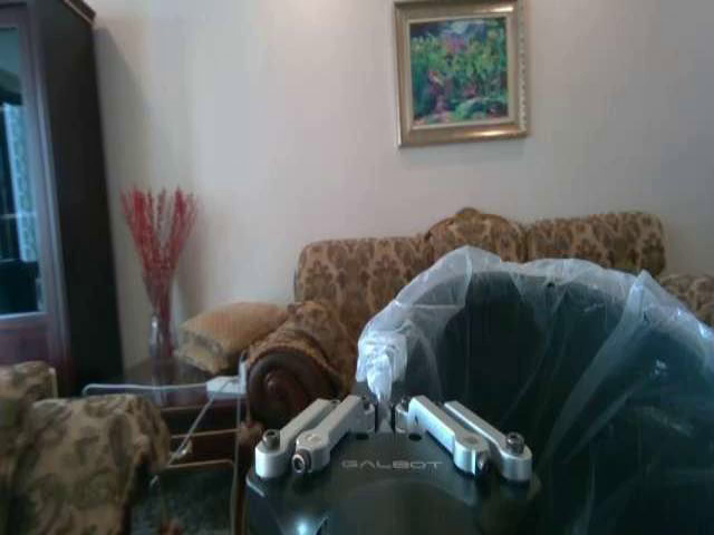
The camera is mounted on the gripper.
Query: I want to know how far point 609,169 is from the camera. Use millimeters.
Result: Depth: 2299 mm.
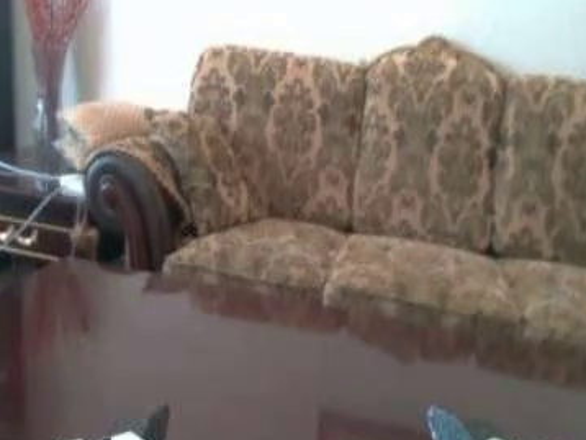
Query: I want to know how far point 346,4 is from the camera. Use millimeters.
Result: Depth: 2434 mm.
